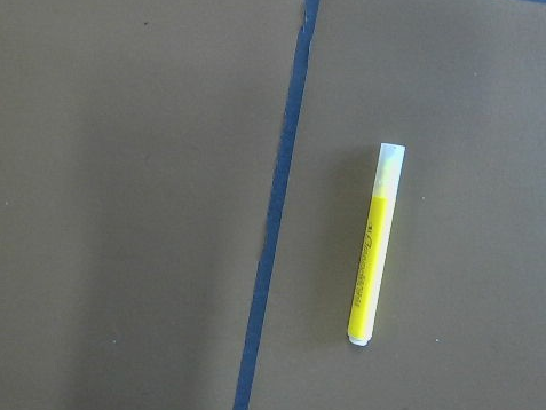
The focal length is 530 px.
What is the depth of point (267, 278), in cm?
35.8
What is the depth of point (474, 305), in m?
0.352
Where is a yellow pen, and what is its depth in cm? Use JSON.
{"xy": [392, 154], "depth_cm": 34.4}
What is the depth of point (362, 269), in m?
0.347
